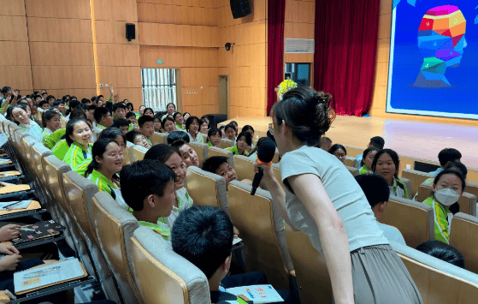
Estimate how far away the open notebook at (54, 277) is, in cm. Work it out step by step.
Endpoints: (13, 284), (83, 265)
Physical span ≈ 30.7 cm
Span in the image = sqrt((83 - 13)^2 + (284 - 265)^2) = 73 px
Focal length ≈ 370 px
Distance = focal length * physical span / span in the image = 370 * 30.7 / 73 = 155.6 cm
